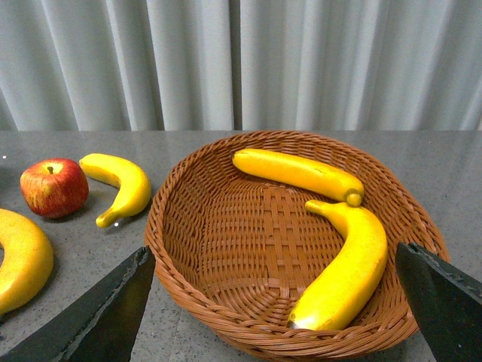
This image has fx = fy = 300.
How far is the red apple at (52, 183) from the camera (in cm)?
37.6
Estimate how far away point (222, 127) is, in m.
0.68
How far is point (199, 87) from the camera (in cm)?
65.8
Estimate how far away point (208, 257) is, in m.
0.31
